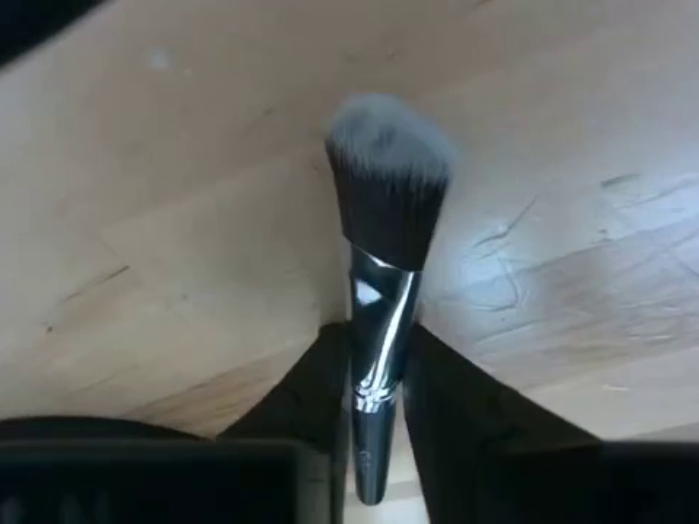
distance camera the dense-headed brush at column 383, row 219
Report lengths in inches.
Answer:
Approx. 3 in
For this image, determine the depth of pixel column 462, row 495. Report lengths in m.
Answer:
Approx. 0.07 m
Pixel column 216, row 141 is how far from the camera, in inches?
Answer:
Approx. 3 in
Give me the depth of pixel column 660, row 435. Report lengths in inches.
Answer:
Approx. 6 in
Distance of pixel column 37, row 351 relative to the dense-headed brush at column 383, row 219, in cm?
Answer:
Approx. 8 cm
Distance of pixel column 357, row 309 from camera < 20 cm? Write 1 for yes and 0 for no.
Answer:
1
